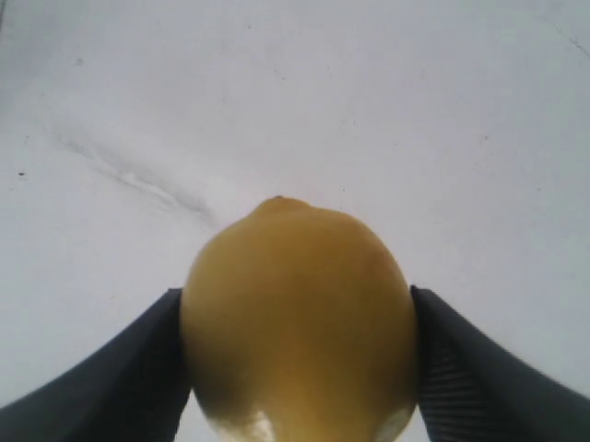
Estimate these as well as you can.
(1) Depth ordering question: pixel (113,280) in front of the lemon at pixel (297,305) relative to the camera?
Solution: No.
(2) Estimate the distance that separates the lemon at pixel (297,305) and pixel (361,342). (in inches)
Solution: 0.6 inches.
(3) Pixel (453,29) nearer to the lens than pixel (241,398)?
Solution: No.
